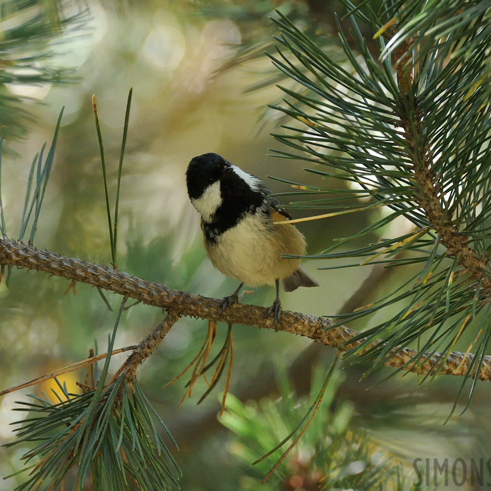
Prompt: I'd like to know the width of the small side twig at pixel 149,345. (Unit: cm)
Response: about 0.7cm

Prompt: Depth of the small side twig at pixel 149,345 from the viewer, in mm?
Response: about 365mm

